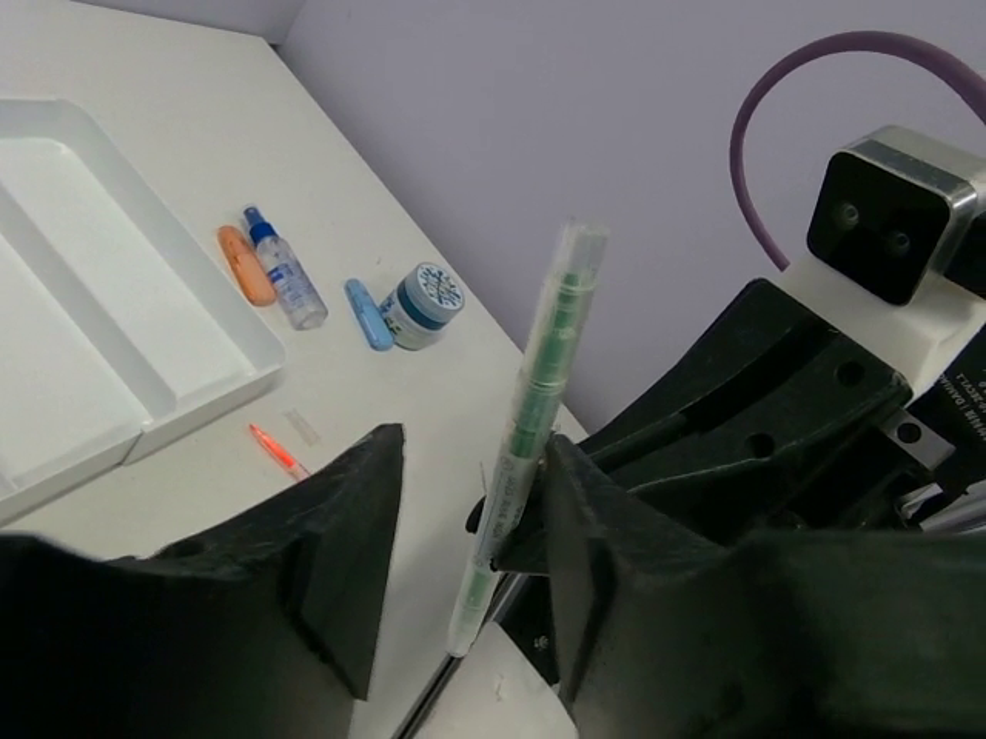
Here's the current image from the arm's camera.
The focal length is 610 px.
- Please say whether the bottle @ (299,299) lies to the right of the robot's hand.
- no
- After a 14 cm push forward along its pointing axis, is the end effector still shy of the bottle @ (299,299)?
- yes
